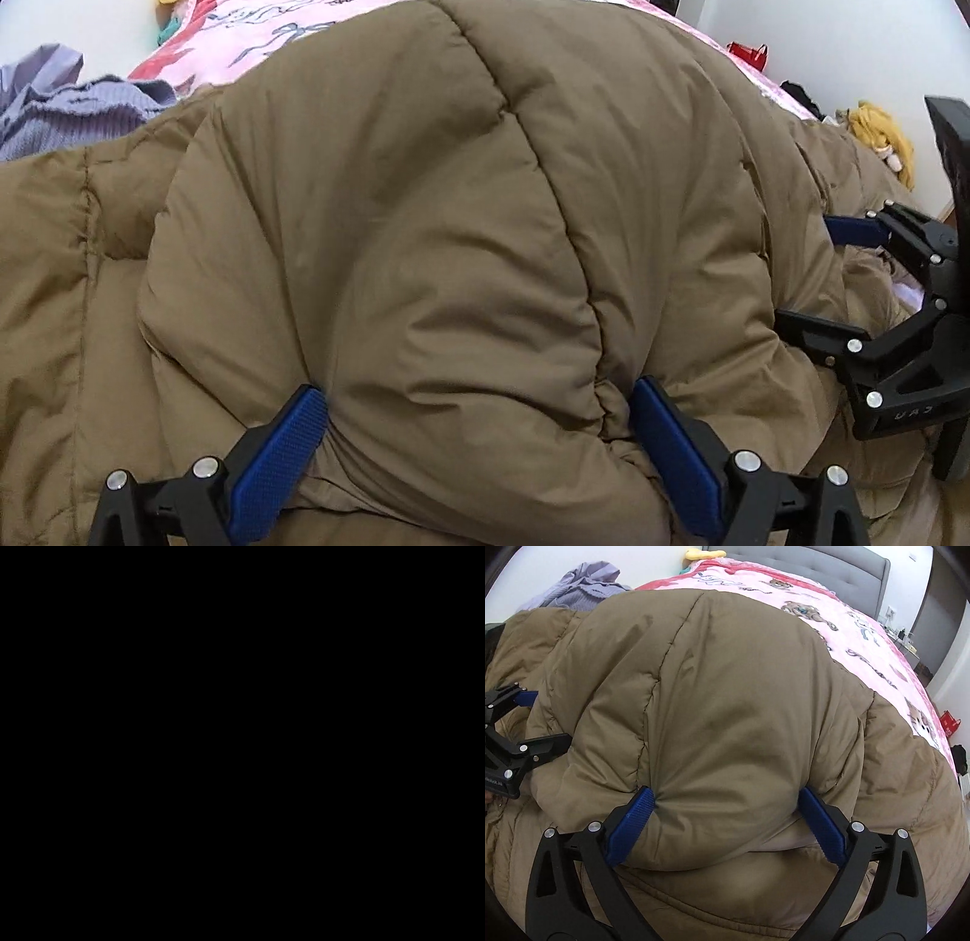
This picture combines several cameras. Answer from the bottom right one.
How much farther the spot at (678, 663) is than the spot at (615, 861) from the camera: 5 cm.
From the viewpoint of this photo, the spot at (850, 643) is 39 cm away.
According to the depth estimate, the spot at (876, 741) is 12 cm from the camera.
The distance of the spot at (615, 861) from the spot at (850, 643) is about 61 cm.
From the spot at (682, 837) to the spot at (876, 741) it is 16 cm.
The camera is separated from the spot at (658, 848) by 9 cm.
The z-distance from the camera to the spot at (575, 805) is 8 cm.
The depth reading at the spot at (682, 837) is 9 cm.
